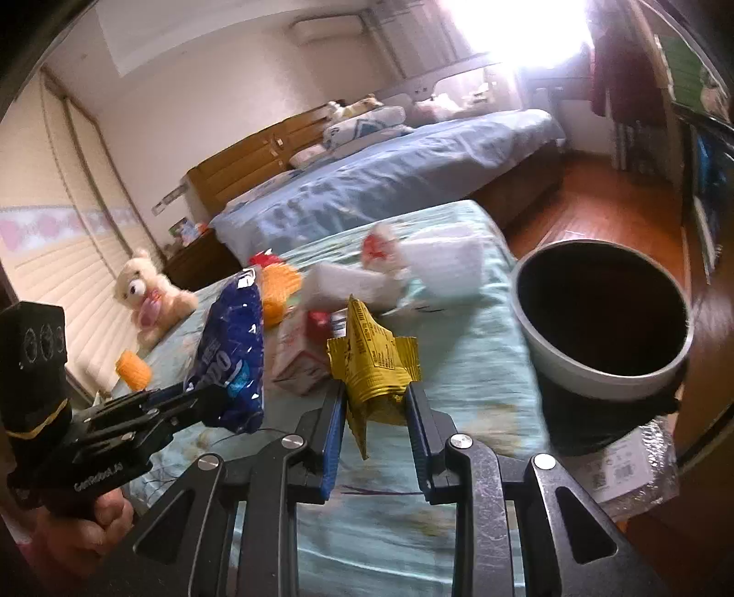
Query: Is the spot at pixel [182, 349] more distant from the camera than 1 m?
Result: no
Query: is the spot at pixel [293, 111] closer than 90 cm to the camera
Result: no
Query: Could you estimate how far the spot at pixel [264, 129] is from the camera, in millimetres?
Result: Its depth is about 2102 mm.
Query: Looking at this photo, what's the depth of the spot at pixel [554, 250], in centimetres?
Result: Depth: 26.8 cm.
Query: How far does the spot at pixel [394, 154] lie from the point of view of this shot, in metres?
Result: Maybe 0.760 m.
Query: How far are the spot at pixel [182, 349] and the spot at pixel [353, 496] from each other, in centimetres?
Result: They're about 43.9 cm apart.
